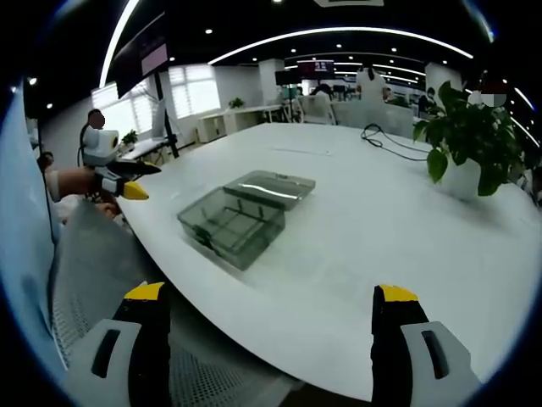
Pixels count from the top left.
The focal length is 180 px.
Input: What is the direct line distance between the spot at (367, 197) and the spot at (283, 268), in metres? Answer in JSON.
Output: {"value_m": 0.243}
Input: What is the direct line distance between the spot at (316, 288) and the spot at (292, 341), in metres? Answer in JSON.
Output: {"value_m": 0.074}
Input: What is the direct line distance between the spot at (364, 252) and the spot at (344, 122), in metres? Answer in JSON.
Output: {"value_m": 1.907}
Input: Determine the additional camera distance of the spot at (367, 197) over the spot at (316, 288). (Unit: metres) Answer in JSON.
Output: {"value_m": 0.143}
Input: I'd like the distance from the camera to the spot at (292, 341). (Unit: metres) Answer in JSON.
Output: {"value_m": 0.151}
